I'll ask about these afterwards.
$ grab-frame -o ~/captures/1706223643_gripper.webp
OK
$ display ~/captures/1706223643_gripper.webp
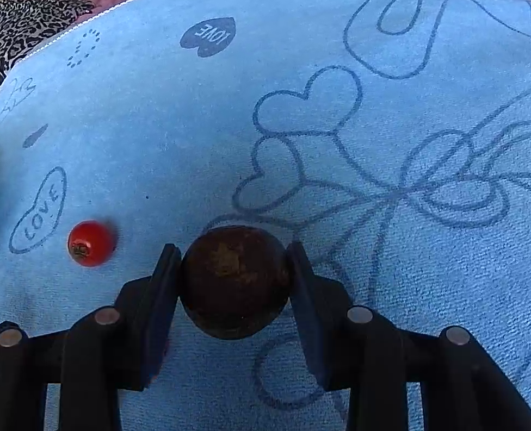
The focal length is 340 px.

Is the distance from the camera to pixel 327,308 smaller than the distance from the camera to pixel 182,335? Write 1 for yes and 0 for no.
1
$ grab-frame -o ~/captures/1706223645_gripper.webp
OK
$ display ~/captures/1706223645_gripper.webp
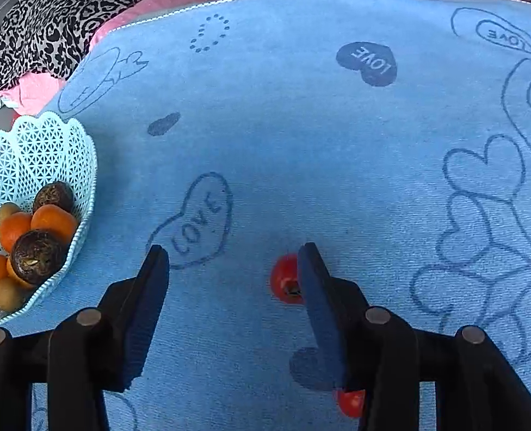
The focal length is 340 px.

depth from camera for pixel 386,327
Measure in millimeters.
Seen from the camera, pixel 386,327 lies at a depth of 78 millimetres.
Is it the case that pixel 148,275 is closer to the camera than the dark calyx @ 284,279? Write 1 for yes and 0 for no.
1
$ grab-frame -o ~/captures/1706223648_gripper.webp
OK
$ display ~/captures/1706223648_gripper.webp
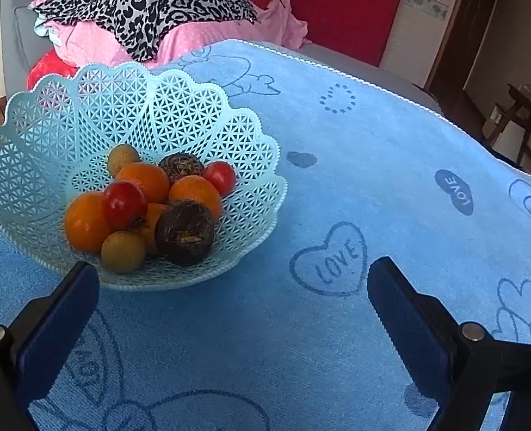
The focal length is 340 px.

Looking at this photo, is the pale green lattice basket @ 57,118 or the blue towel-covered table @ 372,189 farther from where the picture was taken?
Between the pale green lattice basket @ 57,118 and the blue towel-covered table @ 372,189, the one lying at greater depth is the blue towel-covered table.
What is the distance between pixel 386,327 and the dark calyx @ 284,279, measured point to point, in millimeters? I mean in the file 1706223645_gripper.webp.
A straight line from pixel 386,327 to the dark calyx @ 284,279 would be 104 millimetres long.
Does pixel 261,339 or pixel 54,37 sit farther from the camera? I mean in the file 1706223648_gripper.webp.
Of pixel 261,339 and pixel 54,37, the more remote from the camera is pixel 54,37.
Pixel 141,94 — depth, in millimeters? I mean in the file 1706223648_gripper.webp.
Along the camera's viewing axis, pixel 141,94 is 282 millimetres out.
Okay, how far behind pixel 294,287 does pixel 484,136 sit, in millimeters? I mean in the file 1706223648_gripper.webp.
The depth of pixel 484,136 exceeds that of pixel 294,287 by 2488 millimetres.
